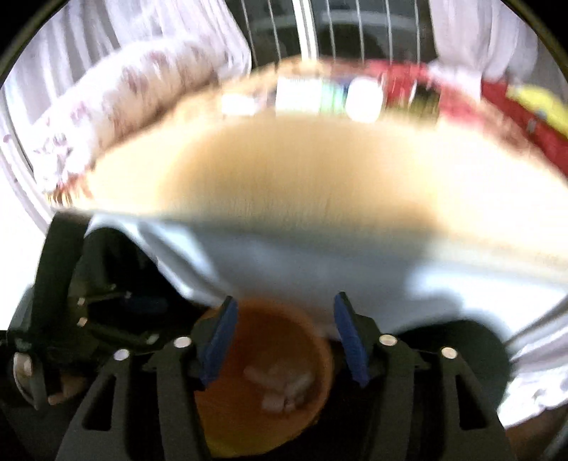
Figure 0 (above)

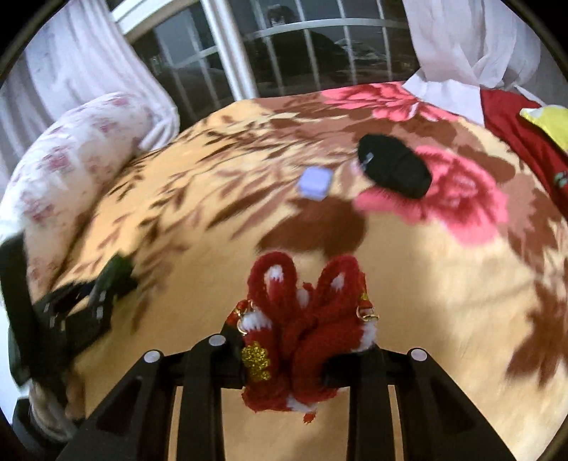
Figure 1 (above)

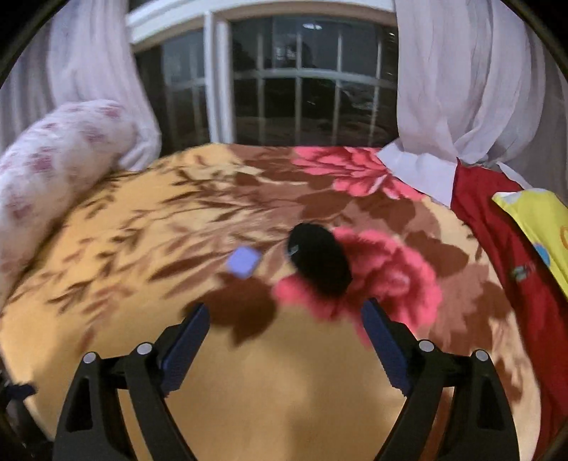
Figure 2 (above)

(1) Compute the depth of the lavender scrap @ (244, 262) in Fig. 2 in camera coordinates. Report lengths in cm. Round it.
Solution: 25
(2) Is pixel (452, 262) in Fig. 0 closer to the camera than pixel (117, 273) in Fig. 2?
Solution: yes
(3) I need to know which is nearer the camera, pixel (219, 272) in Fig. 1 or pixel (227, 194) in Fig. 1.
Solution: pixel (219, 272) in Fig. 1
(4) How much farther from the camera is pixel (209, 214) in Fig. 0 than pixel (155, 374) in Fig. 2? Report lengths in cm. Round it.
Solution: 13
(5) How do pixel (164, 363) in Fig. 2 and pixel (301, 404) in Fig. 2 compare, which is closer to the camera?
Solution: pixel (164, 363) in Fig. 2
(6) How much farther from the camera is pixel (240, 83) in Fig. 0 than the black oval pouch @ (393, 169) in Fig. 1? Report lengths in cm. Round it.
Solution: 34
